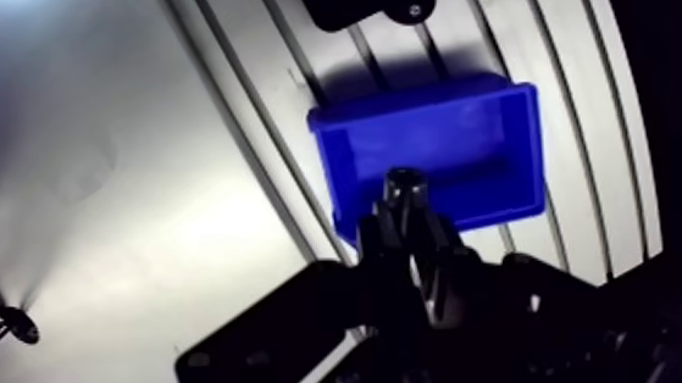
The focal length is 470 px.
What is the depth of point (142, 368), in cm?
50.0
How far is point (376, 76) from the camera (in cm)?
38.3
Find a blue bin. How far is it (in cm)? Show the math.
Position in the image: (454, 129)
Edges: (327, 179), (541, 139)
Apparent span = √((541 − 327)² + (179 − 139)²) = 218 px
True span ≈ 16.9 cm
Distance = focal length × true span / apparent span = 470 × 16.9 / 218 = 36.4 cm
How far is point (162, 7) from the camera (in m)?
0.357
